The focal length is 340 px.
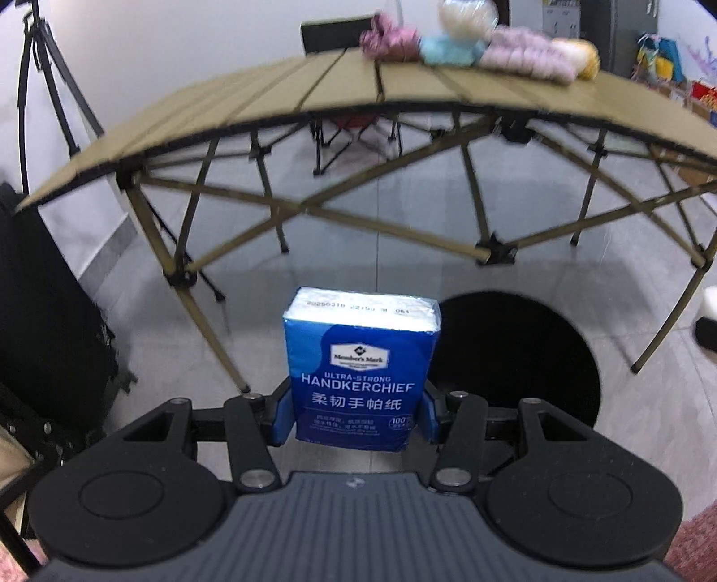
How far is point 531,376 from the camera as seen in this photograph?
0.392m

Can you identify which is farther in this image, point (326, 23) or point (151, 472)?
point (326, 23)

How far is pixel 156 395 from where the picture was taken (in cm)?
61.4

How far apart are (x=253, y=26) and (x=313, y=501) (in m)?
2.009

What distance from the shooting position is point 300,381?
0.384 feet

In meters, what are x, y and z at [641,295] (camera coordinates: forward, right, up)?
(0.646, 0.751, 0.012)

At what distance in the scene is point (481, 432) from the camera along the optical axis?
0.256 ft

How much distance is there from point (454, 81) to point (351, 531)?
29.8 centimetres

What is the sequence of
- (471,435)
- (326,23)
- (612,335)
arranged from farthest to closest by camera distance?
(326,23)
(612,335)
(471,435)

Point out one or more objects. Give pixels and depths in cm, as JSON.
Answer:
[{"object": "black bin", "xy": [515, 358], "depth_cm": 39.8}, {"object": "tan folding table", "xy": [403, 89], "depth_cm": 20.9}, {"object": "blue handkerchief tissue pack", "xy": [360, 371], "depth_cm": 11.2}]

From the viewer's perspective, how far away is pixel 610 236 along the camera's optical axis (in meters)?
0.812

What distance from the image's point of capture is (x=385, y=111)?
19.2 cm

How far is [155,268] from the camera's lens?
36.58 inches

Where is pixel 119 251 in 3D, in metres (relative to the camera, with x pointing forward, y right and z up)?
(1.012, -0.886, 0.181)

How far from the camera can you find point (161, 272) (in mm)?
908

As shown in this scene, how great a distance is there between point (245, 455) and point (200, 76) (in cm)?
212.4

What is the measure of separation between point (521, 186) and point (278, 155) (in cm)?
103.5
